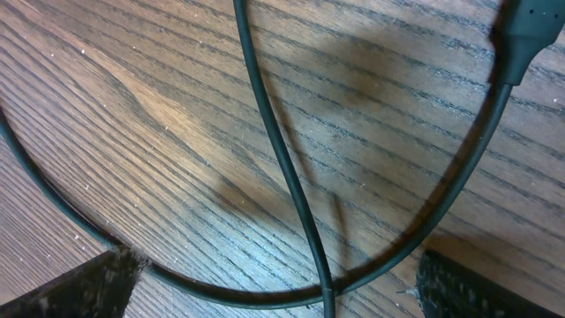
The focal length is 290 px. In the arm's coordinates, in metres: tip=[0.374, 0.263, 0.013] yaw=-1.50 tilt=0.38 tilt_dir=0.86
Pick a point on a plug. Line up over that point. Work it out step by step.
Plug: pixel (534, 17)
Spot straight below the gripper: (293, 238)
Error right in the image ≈ 0.065 m
Error up in the image ≈ 0.074 m
Image right, in the arm's axes = (cos(yaw), sin(yaw)) = (cos(-1.50), sin(-1.50)) = (0.071, -0.997)
Image up, in the arm's axes = (-sin(yaw), cos(yaw)) = (0.997, 0.071)
Move = error right * image right + error up * image up = 0.065 * (0.071, -0.997) + 0.074 * (0.997, 0.071) = (0.078, -0.060) m
New position = tip + move = (0.374, 0.263) + (0.078, -0.060) = (0.452, 0.203) m
Distance to move = sqrt(0.078^2 + (-0.060)^2) = 0.098 m
Lined up before moving (within 0.02 m)? 0.098 >= 0.02, so no
